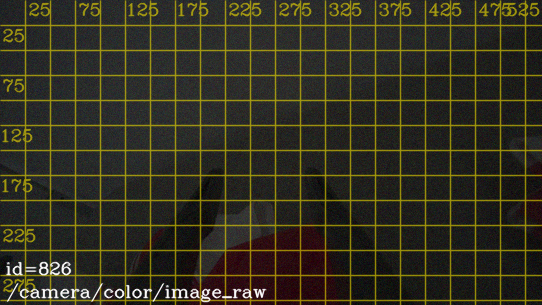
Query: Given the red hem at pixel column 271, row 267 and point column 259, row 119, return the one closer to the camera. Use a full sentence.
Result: When the red hem at pixel column 271, row 267 and point column 259, row 119 are compared by distance to the camera, the closer is the red hem at pixel column 271, row 267.
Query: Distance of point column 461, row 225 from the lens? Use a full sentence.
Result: From where the picture was taken, point column 461, row 225 is about 0.152 m away.
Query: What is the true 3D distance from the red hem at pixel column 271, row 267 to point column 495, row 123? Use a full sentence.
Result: The distance separating the red hem at pixel column 271, row 267 and point column 495, row 123 is roughly 0.245 m.
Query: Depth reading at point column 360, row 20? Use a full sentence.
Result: Relative to the camera, point column 360, row 20 sits at a depth of 0.367 m.
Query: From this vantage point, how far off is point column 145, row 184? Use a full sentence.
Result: The picture puts point column 145, row 184 at a depth of 0.464 m.
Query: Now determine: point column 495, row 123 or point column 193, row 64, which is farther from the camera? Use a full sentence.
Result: In terms of distance to the camera, between point column 495, row 123 and point column 193, row 64 the larger belongs to point column 193, row 64.
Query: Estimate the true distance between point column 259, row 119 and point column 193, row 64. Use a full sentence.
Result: In the real scene, point column 259, row 119 and point column 193, row 64 are separated by 0.198 m, point to point.
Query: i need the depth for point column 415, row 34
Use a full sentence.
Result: From the viewpoint of this photo, point column 415, row 34 is 0.375 m away.
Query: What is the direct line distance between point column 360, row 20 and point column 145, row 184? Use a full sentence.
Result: In the real scene, point column 360, row 20 and point column 145, row 184 are separated by 0.546 m, point to point.
